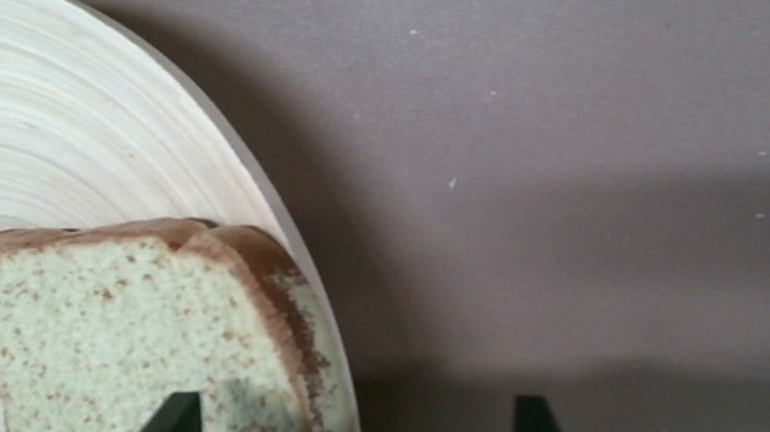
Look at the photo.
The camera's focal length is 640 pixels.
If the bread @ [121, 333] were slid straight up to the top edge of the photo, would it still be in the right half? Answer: no
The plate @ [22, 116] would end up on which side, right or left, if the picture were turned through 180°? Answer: right
